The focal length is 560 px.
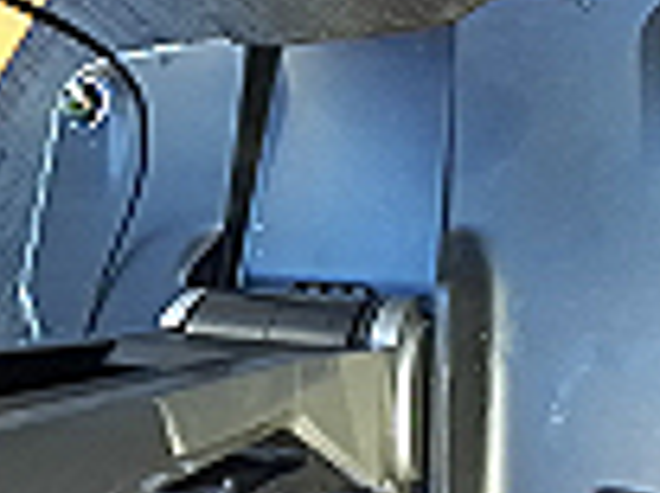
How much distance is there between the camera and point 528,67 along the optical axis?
0.416 meters

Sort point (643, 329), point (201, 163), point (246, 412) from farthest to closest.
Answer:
point (201, 163) > point (643, 329) > point (246, 412)

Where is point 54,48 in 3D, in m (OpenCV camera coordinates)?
(-0.459, -0.331, 0.917)

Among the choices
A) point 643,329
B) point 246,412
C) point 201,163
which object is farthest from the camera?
point 201,163

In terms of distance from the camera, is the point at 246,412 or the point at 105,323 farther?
the point at 105,323

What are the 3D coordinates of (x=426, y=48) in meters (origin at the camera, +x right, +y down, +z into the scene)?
(0.083, -0.172, 0.485)

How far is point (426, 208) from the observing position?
0.456 m

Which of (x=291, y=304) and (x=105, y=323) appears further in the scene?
(x=105, y=323)

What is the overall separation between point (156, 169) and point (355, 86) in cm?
19.9

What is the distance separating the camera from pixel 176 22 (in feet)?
2.944

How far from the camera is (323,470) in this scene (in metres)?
0.285

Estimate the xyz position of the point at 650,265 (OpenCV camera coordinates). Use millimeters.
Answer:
(208, 12, 367)

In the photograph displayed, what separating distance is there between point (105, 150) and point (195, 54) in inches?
5.13

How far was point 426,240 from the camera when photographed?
0.452 metres

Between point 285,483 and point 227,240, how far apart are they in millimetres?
266

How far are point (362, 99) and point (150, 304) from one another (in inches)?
10.36

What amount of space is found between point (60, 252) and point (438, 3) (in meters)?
0.551

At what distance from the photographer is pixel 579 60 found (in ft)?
1.322

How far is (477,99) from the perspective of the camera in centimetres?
42.7

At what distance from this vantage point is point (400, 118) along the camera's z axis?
0.478 m

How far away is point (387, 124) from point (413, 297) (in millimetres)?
178

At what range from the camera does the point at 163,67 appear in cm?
53.6
